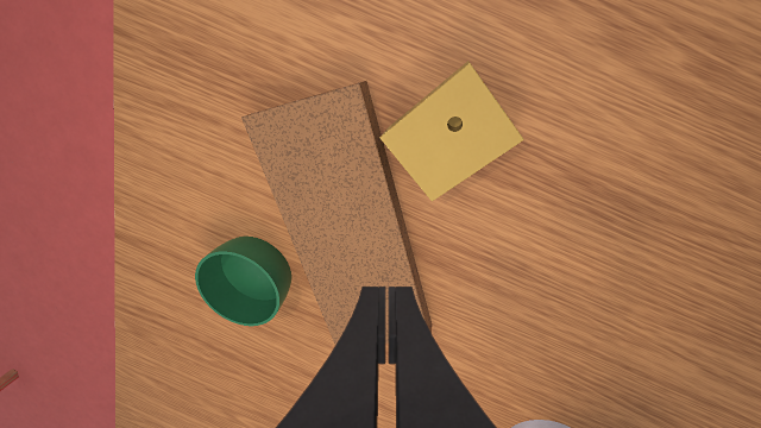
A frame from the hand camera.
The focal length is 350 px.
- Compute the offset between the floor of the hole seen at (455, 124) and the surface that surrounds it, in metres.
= 0.017
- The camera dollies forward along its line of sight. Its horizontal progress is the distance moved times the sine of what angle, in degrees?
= 28
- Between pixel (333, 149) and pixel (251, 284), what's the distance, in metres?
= 0.204
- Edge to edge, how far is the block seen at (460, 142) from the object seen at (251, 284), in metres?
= 0.171
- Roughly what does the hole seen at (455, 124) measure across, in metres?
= 0.011
